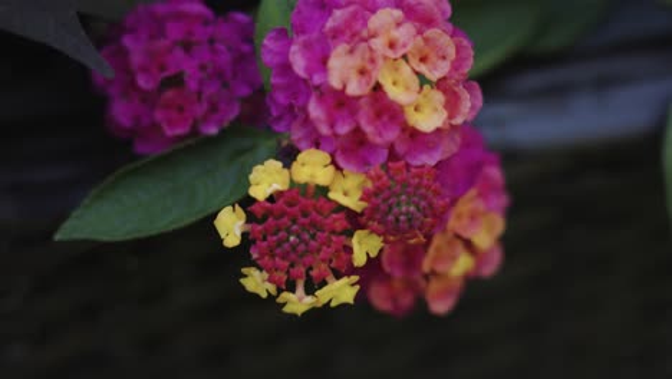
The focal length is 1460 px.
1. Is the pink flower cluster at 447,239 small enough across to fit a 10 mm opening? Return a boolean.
false
